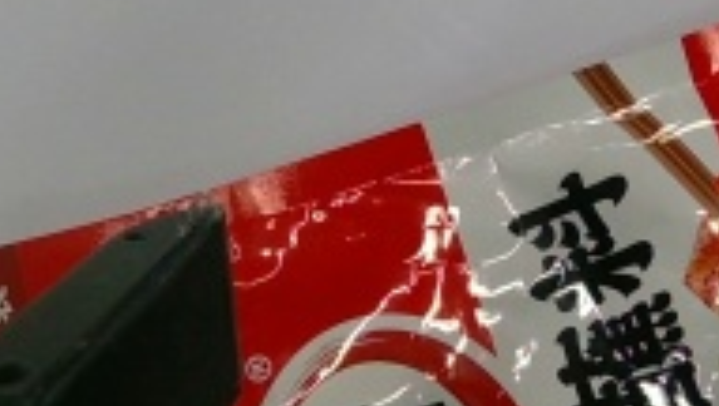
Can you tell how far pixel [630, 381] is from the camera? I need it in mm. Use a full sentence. Looking through the camera, pixel [630, 381] is about 157 millimetres away.
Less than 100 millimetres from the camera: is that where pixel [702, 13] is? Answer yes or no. no
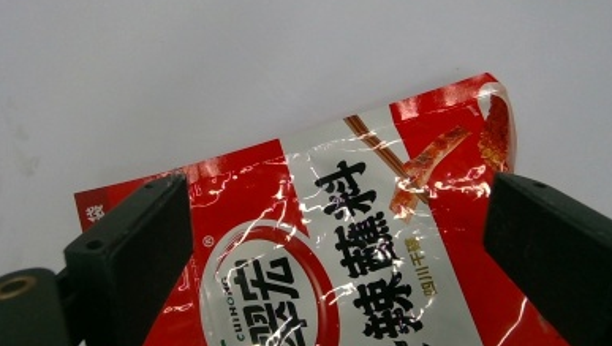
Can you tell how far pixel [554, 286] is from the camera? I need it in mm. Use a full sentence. Looking through the camera, pixel [554, 286] is about 76 millimetres away.
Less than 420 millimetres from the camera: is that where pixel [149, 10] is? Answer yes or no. yes
